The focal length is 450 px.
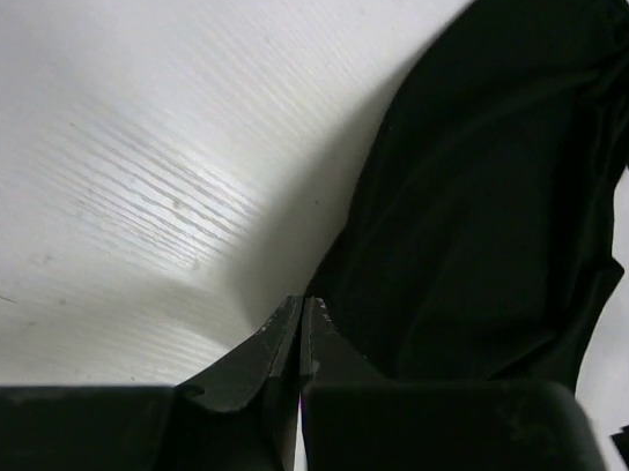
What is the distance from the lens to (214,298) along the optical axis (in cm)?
17.9

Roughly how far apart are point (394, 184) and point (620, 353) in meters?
0.460

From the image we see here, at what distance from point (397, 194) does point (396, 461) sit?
21.7 centimetres

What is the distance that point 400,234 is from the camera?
0.799 ft

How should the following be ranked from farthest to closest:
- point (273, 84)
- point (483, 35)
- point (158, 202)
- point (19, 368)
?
point (483, 35)
point (273, 84)
point (158, 202)
point (19, 368)

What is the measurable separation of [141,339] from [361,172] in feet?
0.422

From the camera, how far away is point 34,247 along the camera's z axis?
139mm

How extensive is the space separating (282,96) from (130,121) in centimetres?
6.7

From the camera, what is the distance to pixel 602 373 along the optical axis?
0.487m

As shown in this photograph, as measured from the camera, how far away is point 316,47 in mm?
205

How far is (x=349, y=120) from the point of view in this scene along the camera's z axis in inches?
8.68

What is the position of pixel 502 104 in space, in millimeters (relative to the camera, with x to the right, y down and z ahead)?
(126, -88, 304)

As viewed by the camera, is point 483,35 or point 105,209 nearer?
point 105,209

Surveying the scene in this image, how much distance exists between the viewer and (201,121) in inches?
6.77

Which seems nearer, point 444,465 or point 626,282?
point 444,465

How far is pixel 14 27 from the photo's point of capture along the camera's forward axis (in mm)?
134

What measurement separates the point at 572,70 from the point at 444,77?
17.8 cm

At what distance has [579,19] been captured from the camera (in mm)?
374

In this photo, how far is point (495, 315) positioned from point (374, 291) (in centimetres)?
12.8

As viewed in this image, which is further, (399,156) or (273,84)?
(399,156)

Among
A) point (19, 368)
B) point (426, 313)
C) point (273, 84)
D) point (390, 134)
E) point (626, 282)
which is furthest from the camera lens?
point (626, 282)

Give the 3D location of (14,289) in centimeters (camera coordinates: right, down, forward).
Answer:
(-9.1, 1.6, 13.6)

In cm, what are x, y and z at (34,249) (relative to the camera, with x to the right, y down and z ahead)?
(-8.7, 0.4, 13.9)
